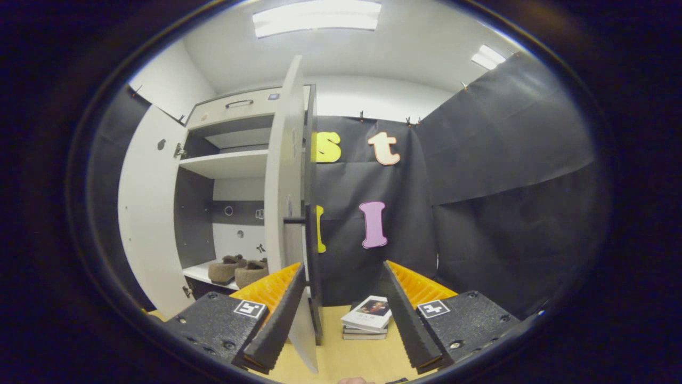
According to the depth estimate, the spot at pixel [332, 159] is 102 cm from the camera.
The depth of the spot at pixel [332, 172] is 99 cm.
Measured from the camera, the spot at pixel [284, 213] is 20 cm away.
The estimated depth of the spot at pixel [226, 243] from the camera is 61 cm.
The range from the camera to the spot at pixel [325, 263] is 88 cm.
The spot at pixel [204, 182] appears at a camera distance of 58 cm.
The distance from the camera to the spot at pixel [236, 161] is 46 cm.
